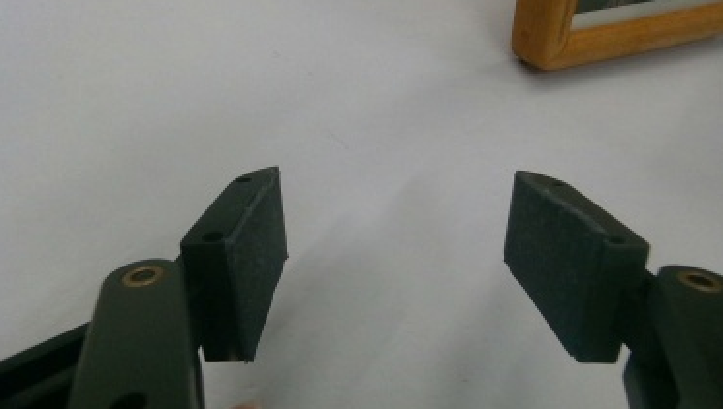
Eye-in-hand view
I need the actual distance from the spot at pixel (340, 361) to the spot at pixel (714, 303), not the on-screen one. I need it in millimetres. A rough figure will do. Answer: around 85 mm
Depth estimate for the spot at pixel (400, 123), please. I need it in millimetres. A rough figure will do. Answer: around 160 mm
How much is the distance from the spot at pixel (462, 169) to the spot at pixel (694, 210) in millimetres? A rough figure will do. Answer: around 89 mm
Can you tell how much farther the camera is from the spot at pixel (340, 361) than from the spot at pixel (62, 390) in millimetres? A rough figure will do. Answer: around 56 mm
